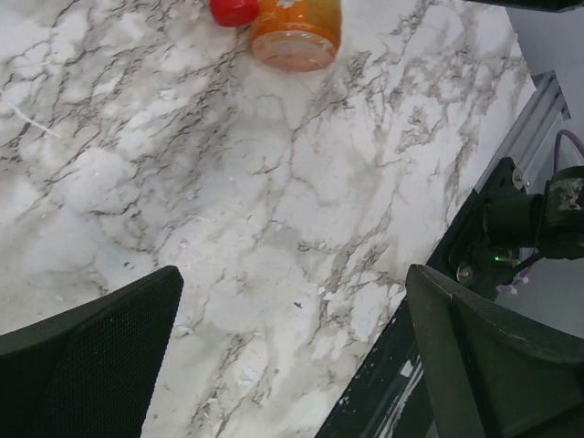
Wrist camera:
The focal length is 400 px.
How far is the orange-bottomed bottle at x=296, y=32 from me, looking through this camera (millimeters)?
261mm
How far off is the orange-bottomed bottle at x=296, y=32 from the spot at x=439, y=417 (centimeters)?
23.7cm
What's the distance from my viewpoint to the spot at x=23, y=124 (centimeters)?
22.3cm
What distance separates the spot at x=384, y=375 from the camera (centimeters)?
37.4cm
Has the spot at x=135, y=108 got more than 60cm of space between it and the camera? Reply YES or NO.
NO
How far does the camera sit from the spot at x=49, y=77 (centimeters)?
23.1cm
